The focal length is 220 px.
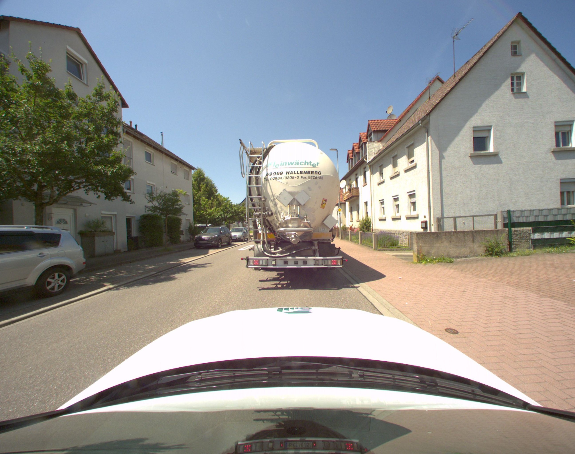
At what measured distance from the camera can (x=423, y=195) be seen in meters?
11.9

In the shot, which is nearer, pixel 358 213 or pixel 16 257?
pixel 16 257

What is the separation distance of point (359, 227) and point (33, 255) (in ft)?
65.4

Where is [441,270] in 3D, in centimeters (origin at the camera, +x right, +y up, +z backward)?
(422, -125, -606)

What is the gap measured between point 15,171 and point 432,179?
50.9ft

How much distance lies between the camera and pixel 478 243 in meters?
7.43

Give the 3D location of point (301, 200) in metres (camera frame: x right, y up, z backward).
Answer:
(0.25, 0.62, -5.30)

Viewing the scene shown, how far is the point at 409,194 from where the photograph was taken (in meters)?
13.6

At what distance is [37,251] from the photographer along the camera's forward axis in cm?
489

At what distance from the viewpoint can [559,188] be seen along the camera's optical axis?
10835 millimetres

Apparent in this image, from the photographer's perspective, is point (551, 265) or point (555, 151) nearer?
point (551, 265)

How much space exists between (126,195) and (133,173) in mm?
1050

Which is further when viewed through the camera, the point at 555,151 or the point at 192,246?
the point at 192,246

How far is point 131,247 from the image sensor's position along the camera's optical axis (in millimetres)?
13953

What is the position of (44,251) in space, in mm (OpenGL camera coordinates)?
(-5774, -584, -5037)

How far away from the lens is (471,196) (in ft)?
36.0

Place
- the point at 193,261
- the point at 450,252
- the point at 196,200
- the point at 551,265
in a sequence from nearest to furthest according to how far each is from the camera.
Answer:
the point at 551,265, the point at 450,252, the point at 193,261, the point at 196,200

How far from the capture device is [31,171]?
6.04 meters

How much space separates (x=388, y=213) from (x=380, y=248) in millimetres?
5611

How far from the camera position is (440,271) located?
5.99 meters

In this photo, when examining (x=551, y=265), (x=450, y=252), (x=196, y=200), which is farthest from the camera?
(x=196, y=200)

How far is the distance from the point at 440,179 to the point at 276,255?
34.0ft

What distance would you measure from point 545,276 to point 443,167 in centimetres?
788
